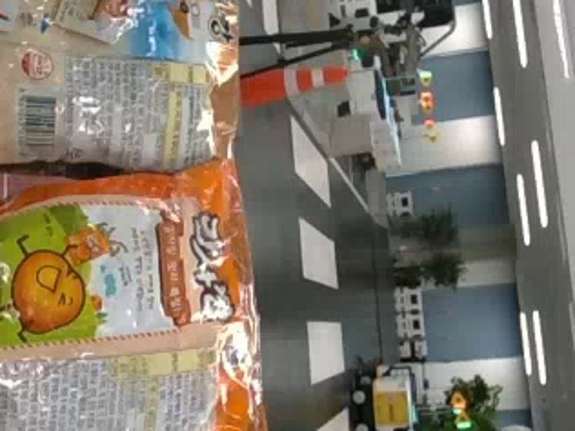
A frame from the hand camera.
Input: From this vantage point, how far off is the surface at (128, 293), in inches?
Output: 13.5
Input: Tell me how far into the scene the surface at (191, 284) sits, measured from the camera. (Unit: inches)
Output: 14.6
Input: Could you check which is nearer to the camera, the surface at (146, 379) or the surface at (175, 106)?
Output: surface at (146, 379)
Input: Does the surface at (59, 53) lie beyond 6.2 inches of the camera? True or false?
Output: True
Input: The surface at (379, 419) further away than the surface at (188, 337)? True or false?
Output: True
